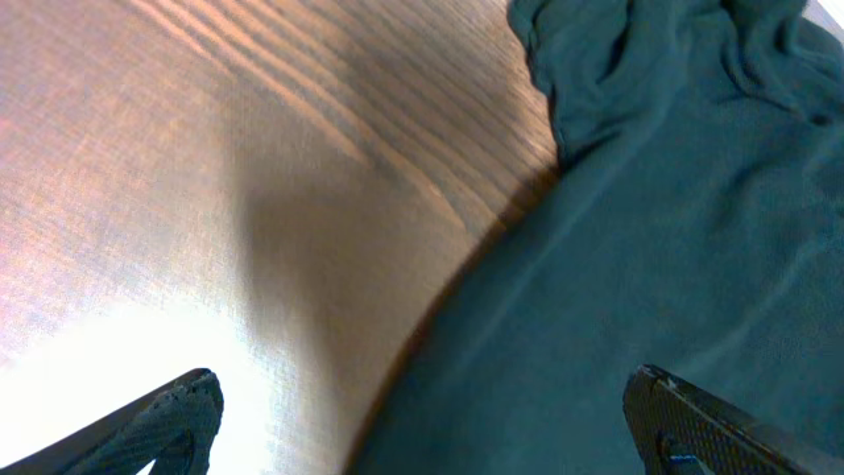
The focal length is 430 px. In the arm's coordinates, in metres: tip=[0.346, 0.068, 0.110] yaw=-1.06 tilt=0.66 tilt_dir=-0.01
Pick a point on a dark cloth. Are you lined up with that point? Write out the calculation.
Dark cloth: at (669, 265)
Spot straight below the gripper: (333, 331)
Gap right in the image ≈ 0.221 m
Gap up in the image ≈ 0.036 m
Image right, in the arm's axes = (cos(yaw), sin(yaw)) = (cos(-1.06), sin(-1.06)) = (0.489, -0.872)
Image up, in the arm's axes = (-sin(yaw), cos(yaw)) = (0.872, 0.489)
Move = gap right × image right + gap up × image up = 0.221 × (0.489, -0.872) + 0.036 × (0.872, 0.489) = (0.139, -0.175) m
Target = tip + move = (0.346, 0.068) + (0.139, -0.175) = (0.485, -0.107) m
Length of the move = √(0.139² + (-0.175)²) = 0.223 m
Lined up (within 0.02 m)? 0.223 ≥ 0.02, so no
